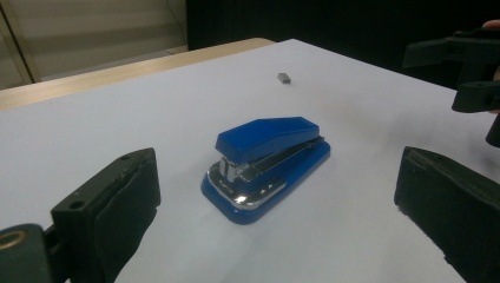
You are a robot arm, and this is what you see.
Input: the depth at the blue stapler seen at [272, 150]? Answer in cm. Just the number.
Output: 19.7
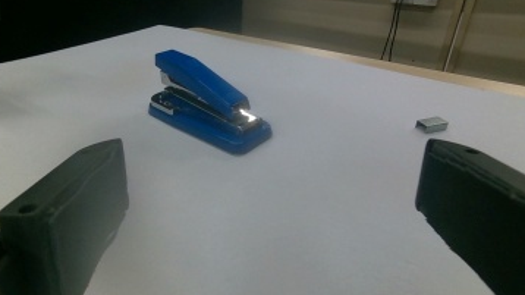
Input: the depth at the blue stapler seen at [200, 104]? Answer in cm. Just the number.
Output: 29.7
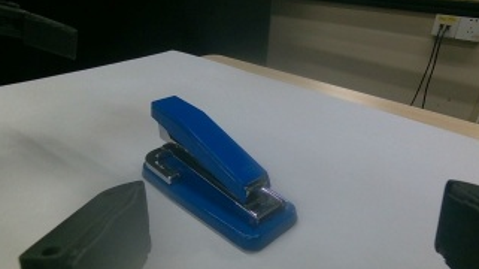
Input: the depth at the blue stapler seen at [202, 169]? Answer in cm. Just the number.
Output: 23.5
